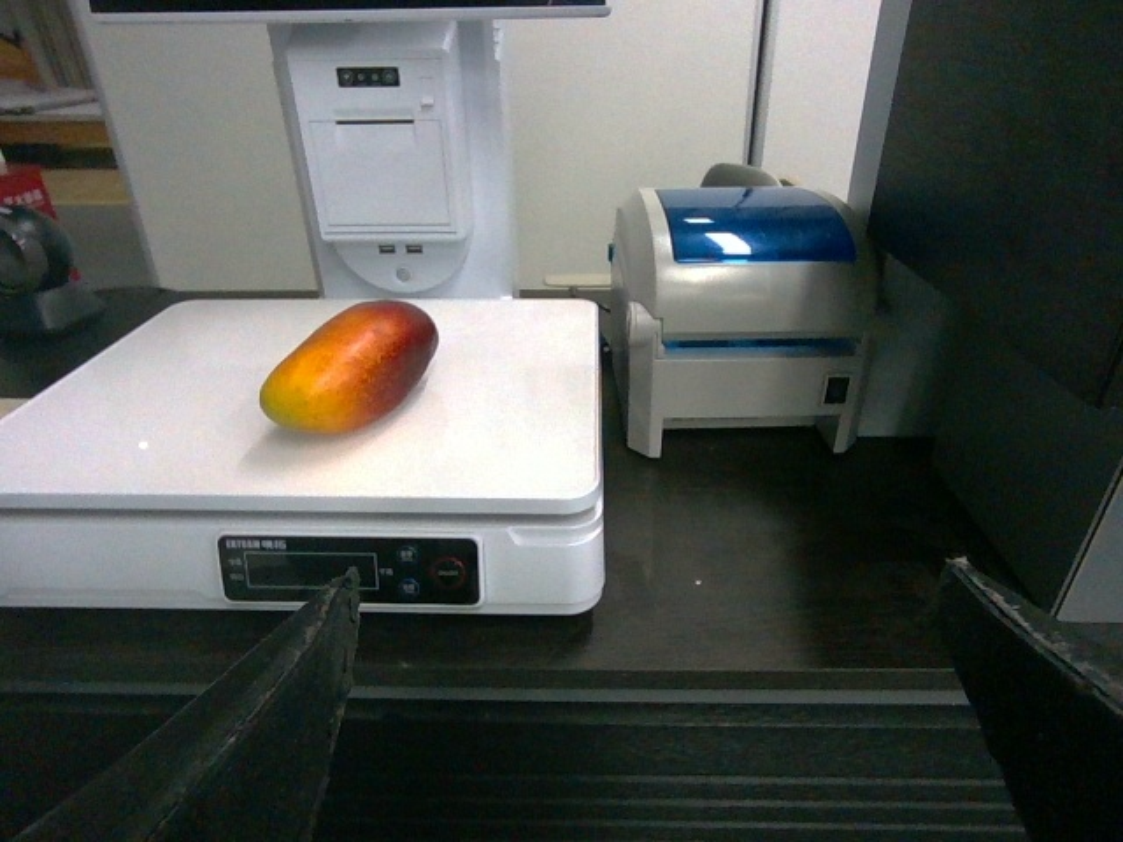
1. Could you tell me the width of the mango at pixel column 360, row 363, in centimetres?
I'd say 5.7 centimetres.
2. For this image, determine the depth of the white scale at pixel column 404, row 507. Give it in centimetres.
34.7 centimetres or so.
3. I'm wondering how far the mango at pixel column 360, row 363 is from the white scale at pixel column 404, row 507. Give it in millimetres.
Straight line: 84 millimetres.
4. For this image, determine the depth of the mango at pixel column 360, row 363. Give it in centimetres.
It's about 37.5 centimetres away.
